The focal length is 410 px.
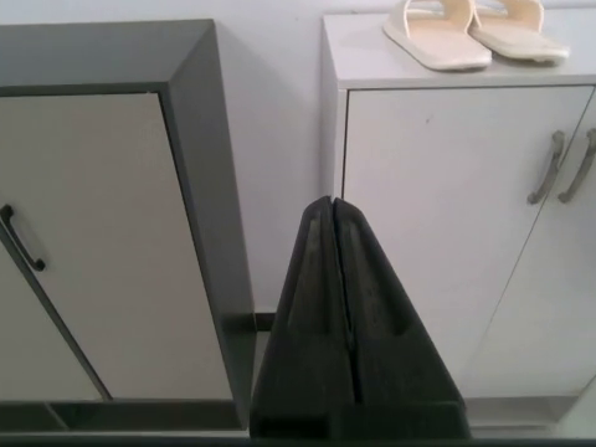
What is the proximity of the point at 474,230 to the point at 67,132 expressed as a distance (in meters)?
0.451

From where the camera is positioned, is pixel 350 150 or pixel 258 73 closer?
pixel 350 150

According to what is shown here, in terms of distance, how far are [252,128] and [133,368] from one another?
1.406 feet

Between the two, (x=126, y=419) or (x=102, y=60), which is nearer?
(x=102, y=60)

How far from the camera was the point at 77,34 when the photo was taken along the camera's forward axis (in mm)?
500

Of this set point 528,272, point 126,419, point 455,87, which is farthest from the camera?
point 126,419

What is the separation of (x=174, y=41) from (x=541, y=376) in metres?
0.767

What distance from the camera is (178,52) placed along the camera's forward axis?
43.3cm

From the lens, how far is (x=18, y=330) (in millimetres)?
577

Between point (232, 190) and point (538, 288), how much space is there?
18.77 inches

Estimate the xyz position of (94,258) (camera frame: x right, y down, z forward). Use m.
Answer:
(-0.246, 0.043, 0.488)

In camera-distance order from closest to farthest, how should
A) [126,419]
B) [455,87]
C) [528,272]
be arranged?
[455,87] < [528,272] < [126,419]

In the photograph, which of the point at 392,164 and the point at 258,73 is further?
the point at 258,73

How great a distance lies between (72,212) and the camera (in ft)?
1.466

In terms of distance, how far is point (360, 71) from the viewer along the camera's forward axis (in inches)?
14.80

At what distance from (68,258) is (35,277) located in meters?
0.064

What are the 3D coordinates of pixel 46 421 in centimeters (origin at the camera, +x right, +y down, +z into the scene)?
(-48.7, 38.4, 76.9)

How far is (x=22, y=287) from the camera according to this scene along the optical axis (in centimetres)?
52.0

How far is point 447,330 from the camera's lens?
59.3cm

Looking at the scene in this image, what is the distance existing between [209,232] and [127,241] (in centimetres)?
9.7

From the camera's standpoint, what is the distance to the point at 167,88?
0.364m

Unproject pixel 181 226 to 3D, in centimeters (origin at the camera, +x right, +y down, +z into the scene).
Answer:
(-13.1, 0.3, 45.7)

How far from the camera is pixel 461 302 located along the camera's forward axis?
0.551m
